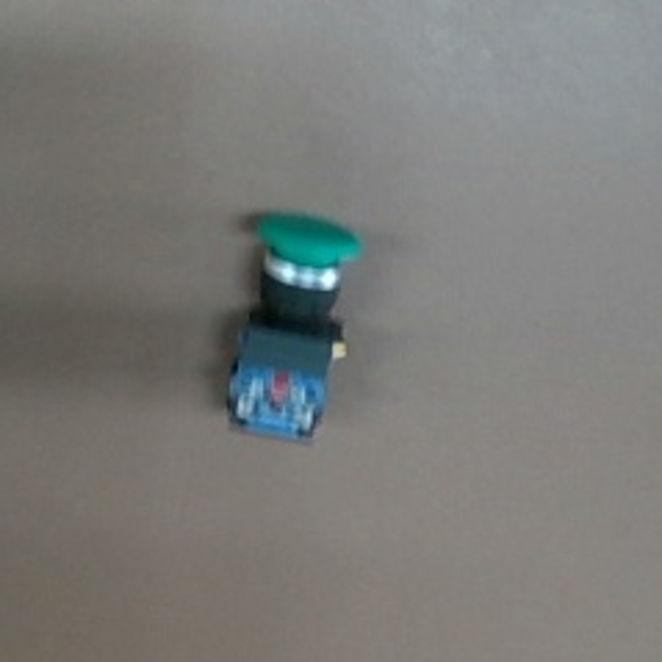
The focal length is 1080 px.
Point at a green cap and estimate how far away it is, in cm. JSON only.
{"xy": [308, 239], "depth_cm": 38.0}
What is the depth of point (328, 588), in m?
0.45
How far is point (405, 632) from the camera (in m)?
0.46
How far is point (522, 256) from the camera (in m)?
0.41
